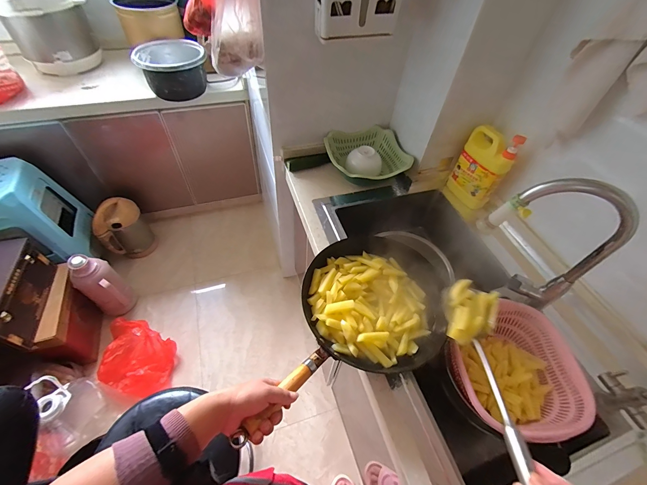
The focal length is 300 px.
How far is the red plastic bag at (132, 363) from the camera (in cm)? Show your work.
Opposite edges: (145, 320), (124, 396)
Actual size parallel to the image plane ≈ 33.5 cm
Size in the image = sqrt((145 - 124)^2 + (396 - 320)^2) = 79 px
Distance = focal length * actual size / size in the image = 300 * 33.5 / 79 = 127.2 cm
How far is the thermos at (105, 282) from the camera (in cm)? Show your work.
Opposite edges: (70, 257), (131, 309)
Actual size parallel to the image plane ≈ 36.3 cm
Size in the image = sqrt((131 - 70)^2 + (309 - 257)^2) = 80 px
Distance = focal length * actual size / size in the image = 300 * 36.3 / 80 = 136.1 cm
